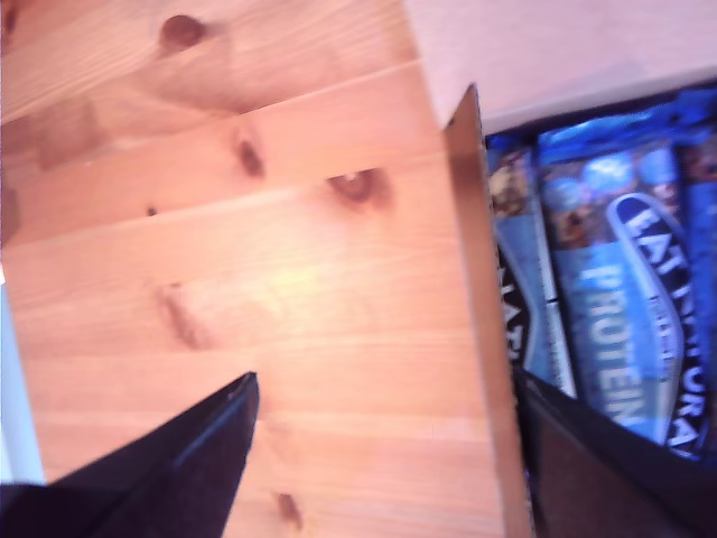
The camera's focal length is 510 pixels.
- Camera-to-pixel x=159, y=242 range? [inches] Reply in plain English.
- I'd say 13.7 in.
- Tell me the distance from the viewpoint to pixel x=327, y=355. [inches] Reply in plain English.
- 11.7 in from the camera.
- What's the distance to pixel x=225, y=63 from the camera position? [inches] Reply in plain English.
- About 12.1 in from the camera.
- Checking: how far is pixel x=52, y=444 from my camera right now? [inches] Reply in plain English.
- Close to 16.8 in.
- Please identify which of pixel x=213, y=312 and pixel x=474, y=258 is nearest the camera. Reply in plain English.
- Pixel x=474, y=258 is closest.
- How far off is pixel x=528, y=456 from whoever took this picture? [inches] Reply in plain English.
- That's 4.7 in.
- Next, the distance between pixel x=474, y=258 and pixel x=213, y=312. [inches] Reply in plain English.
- About 7.0 in.
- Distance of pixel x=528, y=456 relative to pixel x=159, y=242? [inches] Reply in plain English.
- Looks like 11.7 in.
